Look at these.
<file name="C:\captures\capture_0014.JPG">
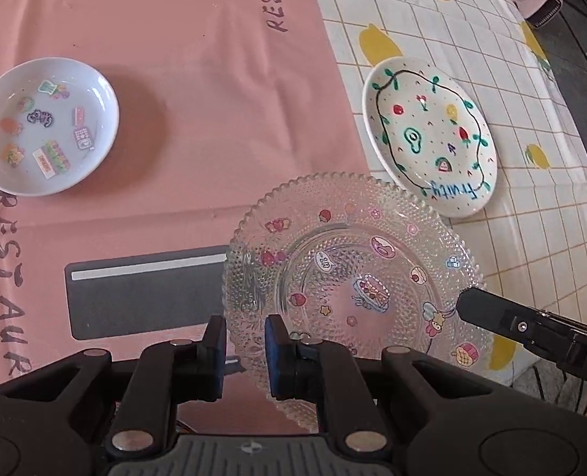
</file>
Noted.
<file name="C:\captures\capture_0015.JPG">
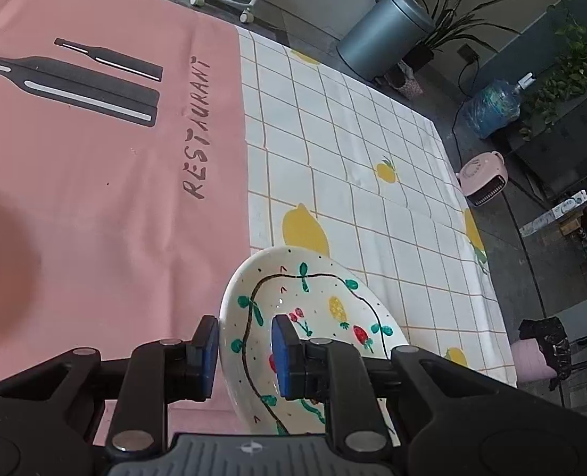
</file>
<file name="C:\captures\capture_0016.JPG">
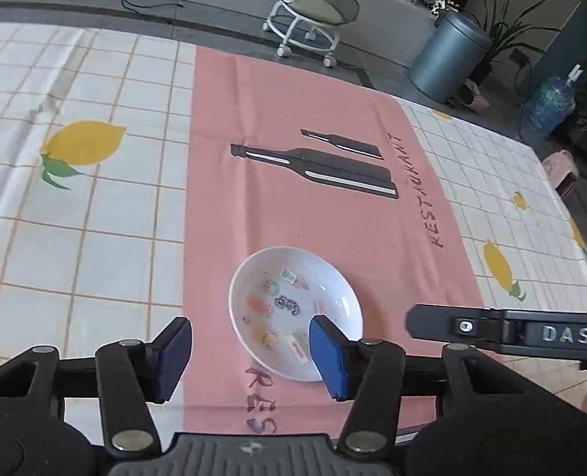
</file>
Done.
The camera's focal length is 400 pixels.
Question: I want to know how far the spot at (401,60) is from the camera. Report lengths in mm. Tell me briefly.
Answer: The camera is 1715 mm from the spot at (401,60).

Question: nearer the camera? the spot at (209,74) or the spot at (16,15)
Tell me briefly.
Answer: The nearer one is the spot at (209,74).

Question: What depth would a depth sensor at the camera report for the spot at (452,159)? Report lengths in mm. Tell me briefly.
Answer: Roughly 511 mm.

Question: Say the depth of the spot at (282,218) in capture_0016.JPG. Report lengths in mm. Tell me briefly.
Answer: Depth: 320 mm.

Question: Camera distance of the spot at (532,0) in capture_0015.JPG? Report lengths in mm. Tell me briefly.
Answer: I'd say 1711 mm.

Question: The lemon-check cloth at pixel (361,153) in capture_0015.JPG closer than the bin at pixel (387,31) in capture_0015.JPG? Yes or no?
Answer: yes

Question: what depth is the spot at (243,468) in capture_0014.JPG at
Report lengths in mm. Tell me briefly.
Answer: The depth is 55 mm.

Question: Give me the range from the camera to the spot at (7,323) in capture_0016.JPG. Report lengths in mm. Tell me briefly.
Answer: Maybe 185 mm.

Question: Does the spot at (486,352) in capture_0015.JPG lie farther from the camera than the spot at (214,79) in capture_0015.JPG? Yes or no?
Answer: yes

